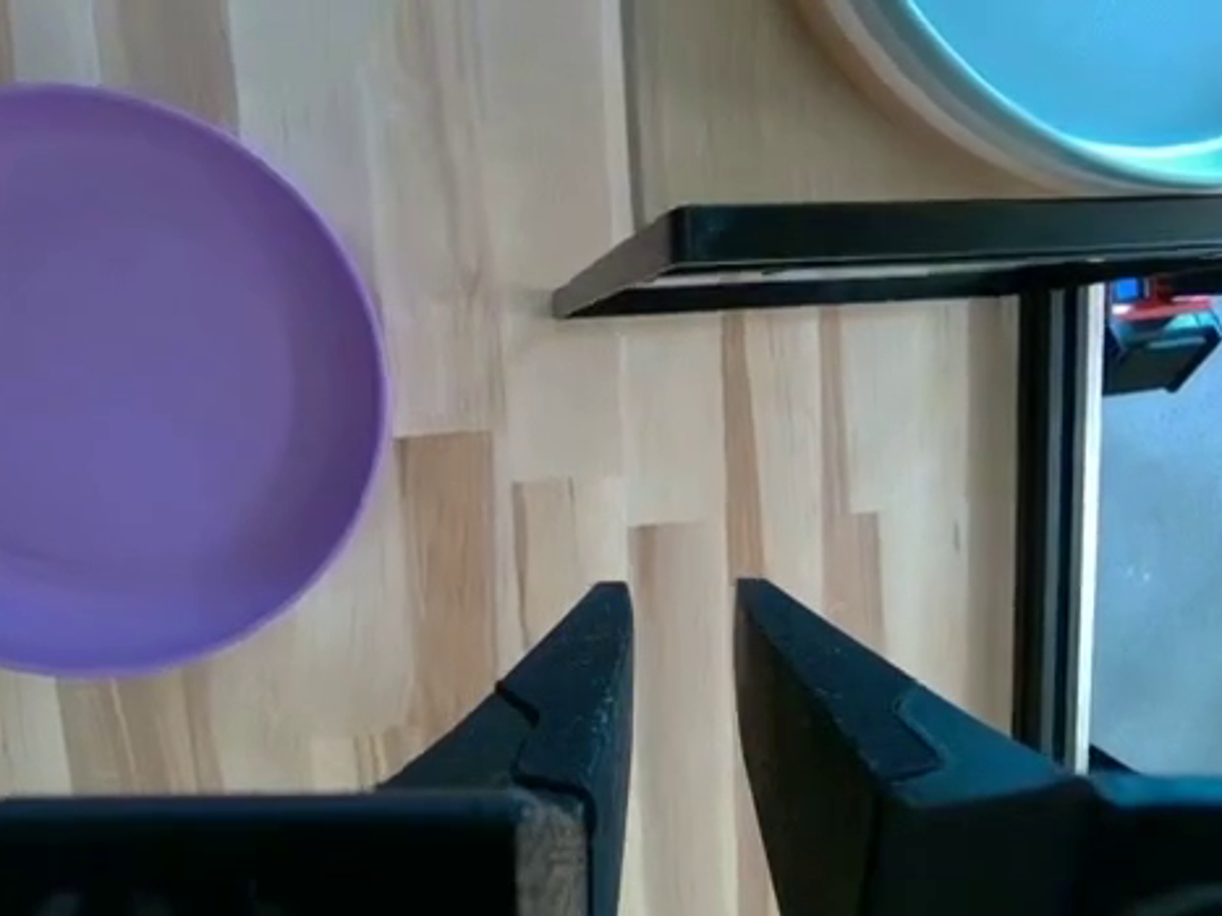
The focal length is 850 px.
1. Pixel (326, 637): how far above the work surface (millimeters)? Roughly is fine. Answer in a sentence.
It's 0 millimeters up.
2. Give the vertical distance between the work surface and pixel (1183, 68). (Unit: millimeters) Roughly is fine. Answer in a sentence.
It's 171 millimeters up.
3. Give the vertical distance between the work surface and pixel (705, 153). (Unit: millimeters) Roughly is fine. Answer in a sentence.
It's 148 millimeters up.
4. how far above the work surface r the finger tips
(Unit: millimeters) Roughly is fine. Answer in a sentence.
The tips are 238 millimeters up.
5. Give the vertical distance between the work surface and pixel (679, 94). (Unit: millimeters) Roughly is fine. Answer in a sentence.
Its height is 147 millimeters.
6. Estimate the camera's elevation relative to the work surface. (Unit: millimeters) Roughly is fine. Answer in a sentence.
The camera is at 339 millimeters.
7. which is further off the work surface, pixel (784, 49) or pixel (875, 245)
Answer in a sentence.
It's pixel (875, 245).
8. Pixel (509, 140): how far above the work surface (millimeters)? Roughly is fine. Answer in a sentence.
Its height is 0 millimeters.
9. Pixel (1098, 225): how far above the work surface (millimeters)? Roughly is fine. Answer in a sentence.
Its height is 180 millimeters.
